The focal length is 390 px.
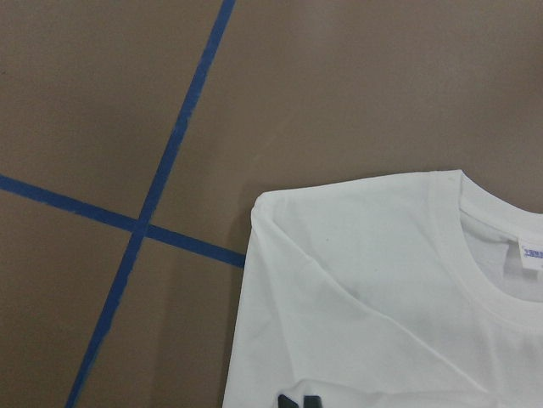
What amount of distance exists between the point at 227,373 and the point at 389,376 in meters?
0.122

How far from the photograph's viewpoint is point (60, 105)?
0.306 m

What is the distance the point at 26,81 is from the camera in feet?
1.005

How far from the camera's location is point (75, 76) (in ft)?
1.023

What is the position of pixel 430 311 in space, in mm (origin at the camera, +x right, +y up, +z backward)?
(126, -84, -314)

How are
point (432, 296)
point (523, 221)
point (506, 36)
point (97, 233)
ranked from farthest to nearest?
1. point (506, 36)
2. point (523, 221)
3. point (432, 296)
4. point (97, 233)

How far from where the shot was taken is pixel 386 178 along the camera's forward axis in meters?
0.329

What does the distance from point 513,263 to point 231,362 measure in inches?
9.66

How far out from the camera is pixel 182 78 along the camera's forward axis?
0.323 metres

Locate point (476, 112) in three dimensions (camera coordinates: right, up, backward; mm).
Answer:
(183, 84, -353)

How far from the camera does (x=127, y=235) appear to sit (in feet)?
0.968

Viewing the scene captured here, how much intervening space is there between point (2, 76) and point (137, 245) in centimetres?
16.9

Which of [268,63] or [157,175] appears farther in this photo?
[268,63]

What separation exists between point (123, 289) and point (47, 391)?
0.273ft

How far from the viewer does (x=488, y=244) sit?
0.331 metres

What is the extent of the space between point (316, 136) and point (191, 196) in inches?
4.51

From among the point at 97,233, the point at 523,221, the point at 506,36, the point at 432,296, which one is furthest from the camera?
the point at 506,36

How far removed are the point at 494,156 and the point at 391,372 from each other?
0.205 m

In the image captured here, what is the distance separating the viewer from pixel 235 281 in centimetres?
29.9

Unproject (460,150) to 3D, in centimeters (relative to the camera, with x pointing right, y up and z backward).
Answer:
(16.4, 4.8, -34.4)

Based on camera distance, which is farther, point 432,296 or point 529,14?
point 529,14

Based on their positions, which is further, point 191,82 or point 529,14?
point 529,14

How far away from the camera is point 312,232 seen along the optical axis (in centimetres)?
31.3
